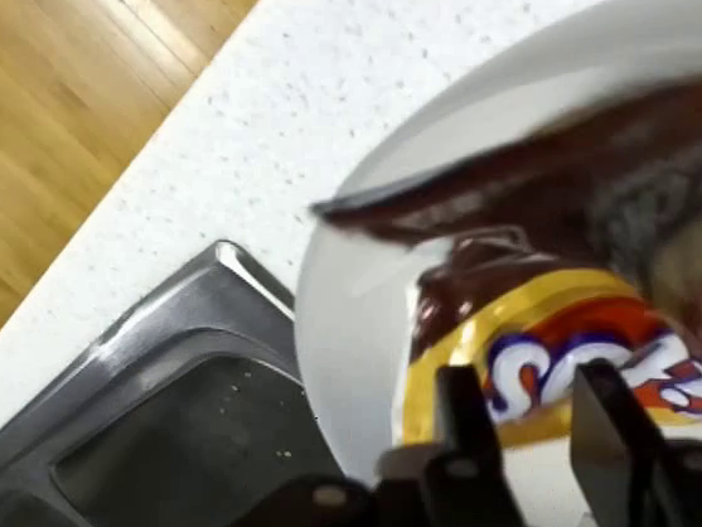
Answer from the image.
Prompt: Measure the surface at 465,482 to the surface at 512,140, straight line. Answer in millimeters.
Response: 77 millimeters

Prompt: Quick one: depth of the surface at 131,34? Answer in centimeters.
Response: 166.5 centimeters

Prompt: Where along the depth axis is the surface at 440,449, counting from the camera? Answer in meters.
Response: 0.142 meters

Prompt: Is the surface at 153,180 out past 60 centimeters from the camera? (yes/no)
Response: no

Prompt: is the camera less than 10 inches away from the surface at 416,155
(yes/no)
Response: yes

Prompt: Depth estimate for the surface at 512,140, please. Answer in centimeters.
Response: 17.7 centimeters

